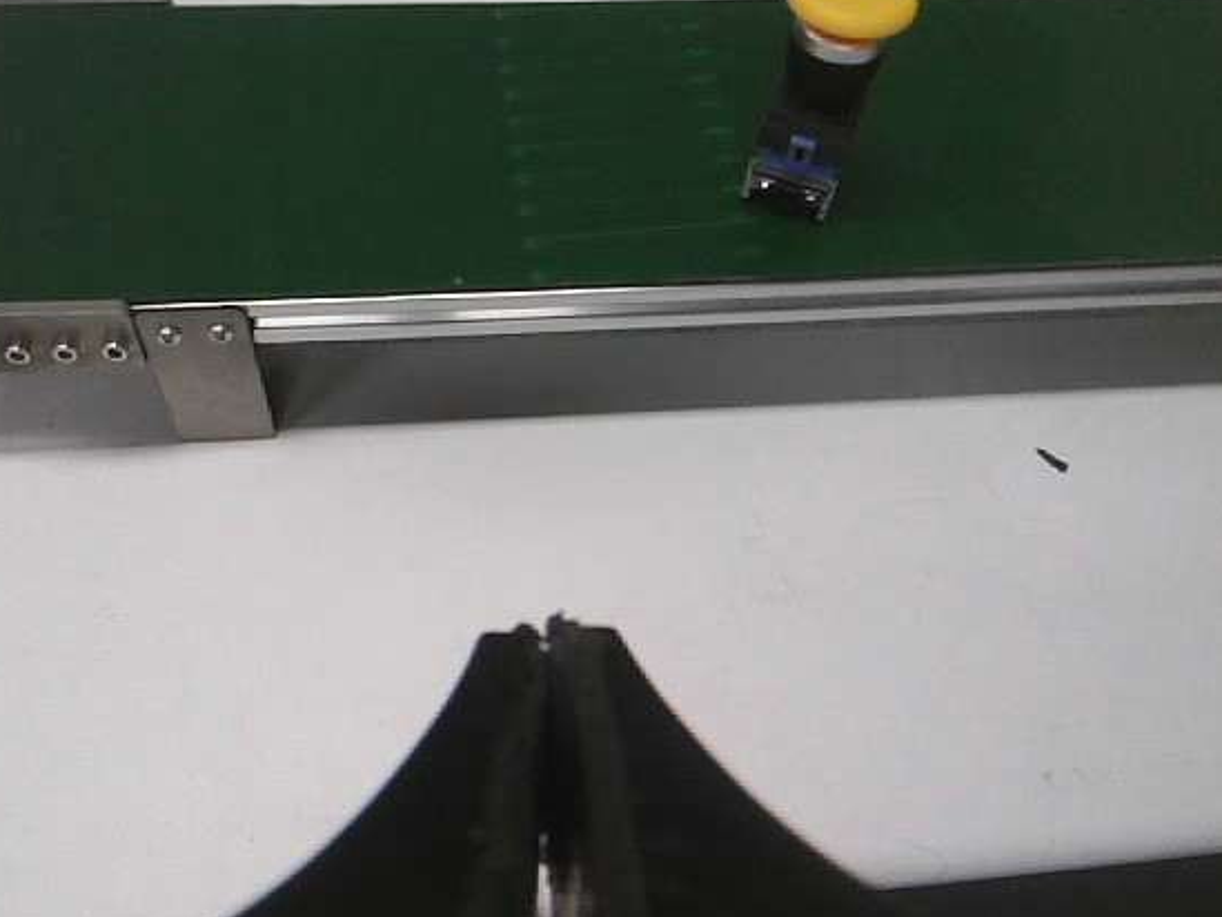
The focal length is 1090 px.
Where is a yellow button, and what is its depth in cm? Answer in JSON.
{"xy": [878, 1], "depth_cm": 32.2}
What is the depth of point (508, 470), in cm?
39.0
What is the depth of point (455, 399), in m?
0.406
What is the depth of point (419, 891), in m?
0.070
